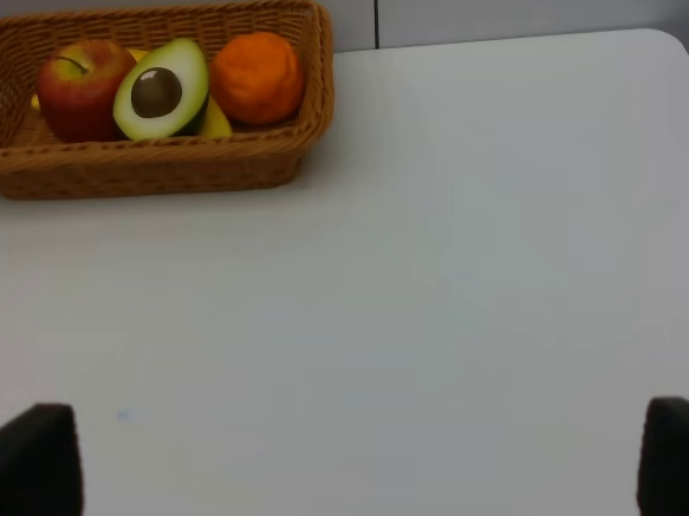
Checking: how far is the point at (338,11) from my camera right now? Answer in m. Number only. 0.659
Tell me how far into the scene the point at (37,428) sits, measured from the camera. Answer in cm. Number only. 10.0
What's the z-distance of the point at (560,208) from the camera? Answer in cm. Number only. 53.4
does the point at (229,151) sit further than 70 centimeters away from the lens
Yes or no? no
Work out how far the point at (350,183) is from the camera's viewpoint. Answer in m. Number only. 0.560
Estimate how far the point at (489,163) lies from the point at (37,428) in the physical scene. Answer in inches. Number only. 19.9
